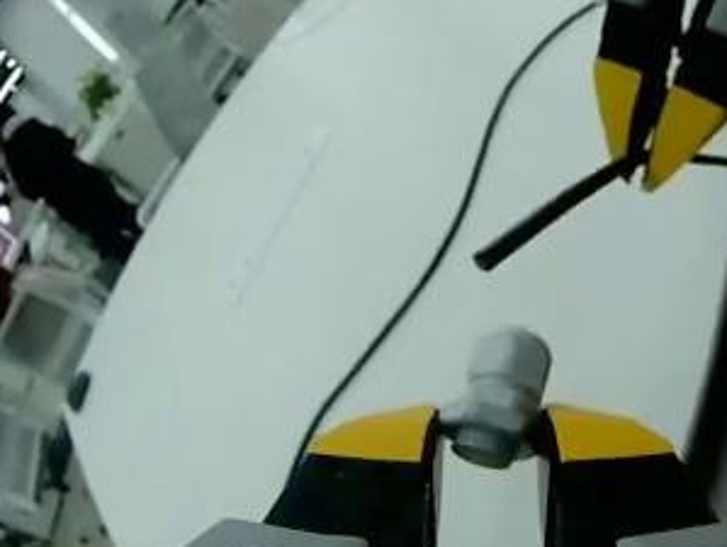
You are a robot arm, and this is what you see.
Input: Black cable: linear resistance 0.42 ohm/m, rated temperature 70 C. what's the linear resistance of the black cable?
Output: The black cable's linear resistance is 0.42 ohm/m.
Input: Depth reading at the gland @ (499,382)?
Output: 0.109 m
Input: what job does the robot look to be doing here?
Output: Probably threading a cable into a gland.
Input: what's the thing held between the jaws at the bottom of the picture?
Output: It's a grey cable gland.
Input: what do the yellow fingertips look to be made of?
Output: Plastic, by the look of it.
